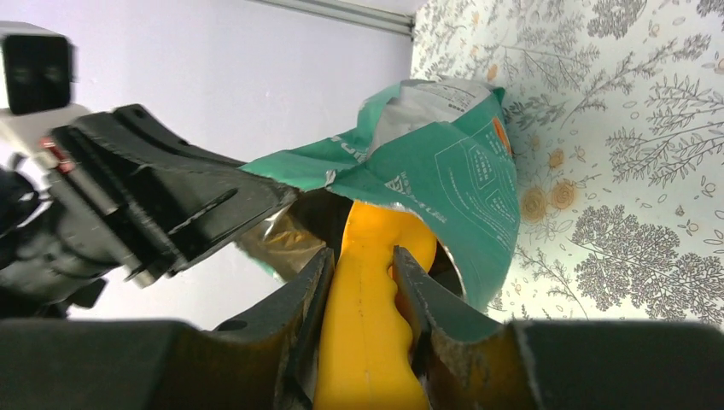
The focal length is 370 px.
Q1. From the camera's point of view, is pixel <333, 380> or pixel <394, 273> farther away?
1: pixel <394, 273>
2: pixel <333, 380>
A1. 1

Q2. From the camera's point of view, is pixel <651, 217> or pixel <74, 366> farther away?
1: pixel <74, 366>
2: pixel <651, 217>
A2. 2

Q3. From the camera's point of view, is pixel <360, 200> or pixel <694, 257> farther away?
1: pixel <360, 200>
2: pixel <694, 257>
A3. 2

